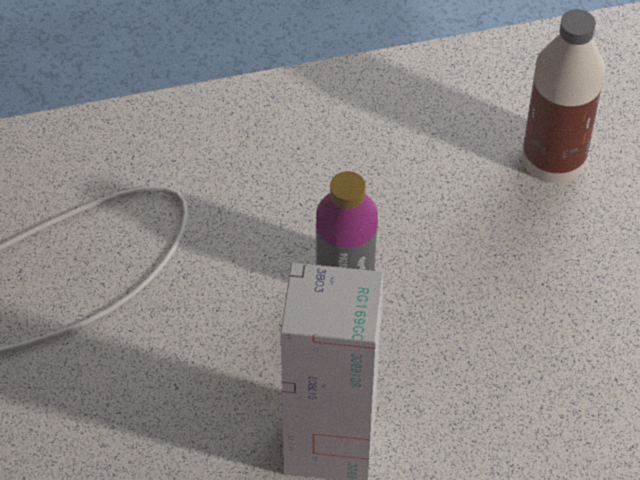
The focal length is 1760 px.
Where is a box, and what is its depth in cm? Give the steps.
Pixel: (330, 370)
Endpoints: (281, 369), (377, 375)
Apparent span = √((377 - 281)² + (375 - 369)²) = 96 px
True span ≈ 7.3 cm
Distance from the camera = focal length · true span / apparent span = 1760 · 7.3 / 96 = 133.8 cm
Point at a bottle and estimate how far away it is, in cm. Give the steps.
Pixel: (564, 101)
Endpoints: (532, 90), (598, 102)
Apparent span = √((598 - 532)² + (102 - 90)²) = 67 px
True span ≈ 5.9 cm
Distance from the camera = focal length · true span / apparent span = 1760 · 5.9 / 67 = 155.0 cm
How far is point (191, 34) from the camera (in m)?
2.70
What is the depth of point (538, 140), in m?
1.61
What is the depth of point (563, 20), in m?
1.51
